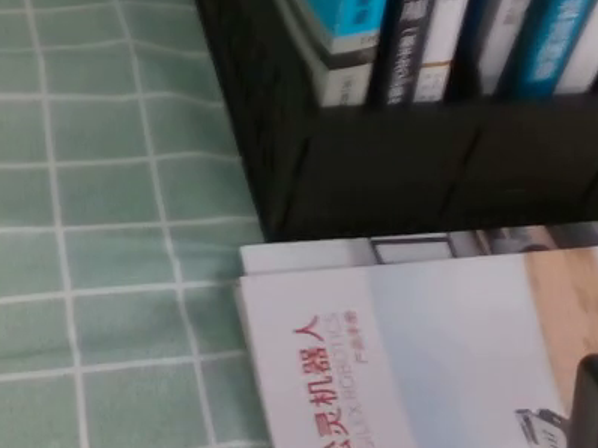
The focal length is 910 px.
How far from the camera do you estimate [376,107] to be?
1.281 feet

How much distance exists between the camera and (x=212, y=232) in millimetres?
455

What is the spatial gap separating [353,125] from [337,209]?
2.39 inches

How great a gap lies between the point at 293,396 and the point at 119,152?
16.5 centimetres

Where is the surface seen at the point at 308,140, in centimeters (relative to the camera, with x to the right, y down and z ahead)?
(0.4, -3.6, 39.4)

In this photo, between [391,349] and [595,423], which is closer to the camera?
[595,423]

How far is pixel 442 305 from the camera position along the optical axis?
44.3 centimetres

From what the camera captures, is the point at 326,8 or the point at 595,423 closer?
the point at 595,423

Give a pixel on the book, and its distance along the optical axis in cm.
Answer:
[416,378], 41.3 cm

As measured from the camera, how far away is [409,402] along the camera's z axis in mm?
404

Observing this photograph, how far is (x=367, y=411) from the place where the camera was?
0.40 meters

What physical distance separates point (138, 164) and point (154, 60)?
8.3 centimetres

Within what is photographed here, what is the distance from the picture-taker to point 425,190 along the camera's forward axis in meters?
0.45

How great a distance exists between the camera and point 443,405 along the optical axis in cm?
40.6

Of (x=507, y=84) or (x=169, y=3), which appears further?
(x=169, y=3)

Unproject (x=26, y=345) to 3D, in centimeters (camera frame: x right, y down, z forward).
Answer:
(-11.5, 5.1, 39.0)

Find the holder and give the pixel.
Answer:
(446, 166)

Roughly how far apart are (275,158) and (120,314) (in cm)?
10.1

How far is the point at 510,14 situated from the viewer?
395mm
